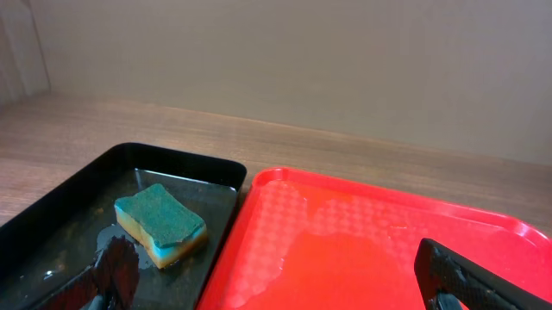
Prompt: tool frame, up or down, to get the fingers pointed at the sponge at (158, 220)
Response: Down

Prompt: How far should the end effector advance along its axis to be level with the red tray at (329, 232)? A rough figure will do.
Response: 0.20 metres

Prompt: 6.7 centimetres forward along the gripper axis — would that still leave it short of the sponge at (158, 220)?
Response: Yes

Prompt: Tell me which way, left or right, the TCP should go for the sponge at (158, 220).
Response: Left

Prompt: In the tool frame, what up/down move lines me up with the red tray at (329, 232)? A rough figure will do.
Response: 0.16 metres down

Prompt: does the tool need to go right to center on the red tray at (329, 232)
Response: Yes

